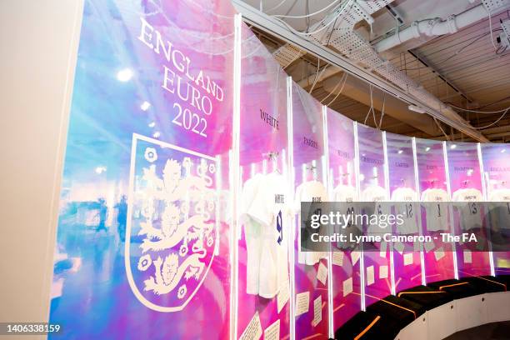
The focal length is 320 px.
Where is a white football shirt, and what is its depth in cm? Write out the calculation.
Position in the image: (267, 232)
Endpoints: (265, 297), (268, 174)
Span in the image = √((268 - 265)² + (297 - 174)²) = 123 px
Physical span ≈ 74.6 cm
Depth = focal length · physical span / span in the image = 320 · 74.6 / 123 = 194.1 cm
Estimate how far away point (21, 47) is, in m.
1.14
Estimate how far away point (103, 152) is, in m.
1.16
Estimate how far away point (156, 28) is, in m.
1.34
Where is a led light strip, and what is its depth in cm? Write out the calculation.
Position in the image: (359, 195)
Endpoints: (354, 122), (362, 310)
Span in the image = √((362 - 354)² + (310 - 122)²) = 188 px
Physical span ≈ 189.1 cm
Depth = focal length · physical span / span in the image = 320 · 189.1 / 188 = 321.9 cm
